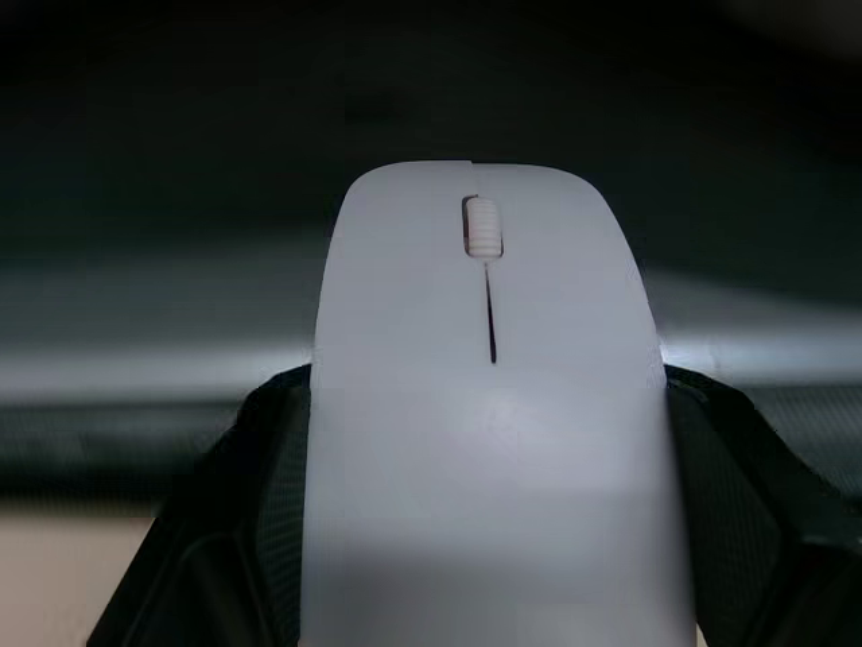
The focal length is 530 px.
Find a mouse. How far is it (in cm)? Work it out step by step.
Location: (492, 492)
Endpoints: (311, 403), (666, 403)
Span in the image = 666 − 311 = 355 px
Actual span ≈ 5.5 cm
Depth = focal length × actual span ÷ span in the image = 530 × 5.5 ÷ 355 = 8.2 cm
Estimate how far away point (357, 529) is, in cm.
7.4
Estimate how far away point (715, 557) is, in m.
0.069
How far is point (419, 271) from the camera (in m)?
0.093
